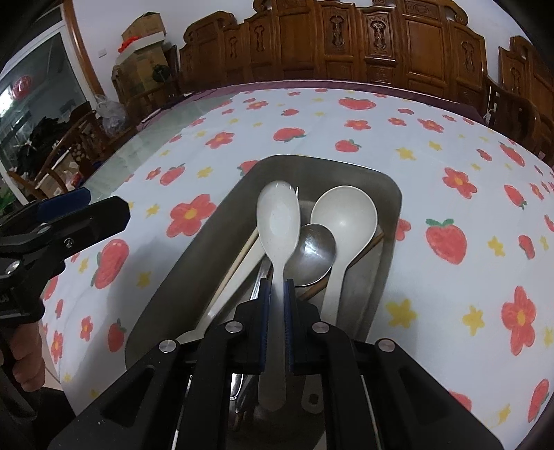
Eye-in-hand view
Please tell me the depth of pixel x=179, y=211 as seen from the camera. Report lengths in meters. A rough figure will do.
0.25
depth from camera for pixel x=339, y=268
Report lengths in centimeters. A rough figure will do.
15
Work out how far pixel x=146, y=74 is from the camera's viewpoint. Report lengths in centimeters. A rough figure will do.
111
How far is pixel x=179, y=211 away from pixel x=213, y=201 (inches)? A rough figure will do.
2
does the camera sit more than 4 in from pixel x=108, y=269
yes
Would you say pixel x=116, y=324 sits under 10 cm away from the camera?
no
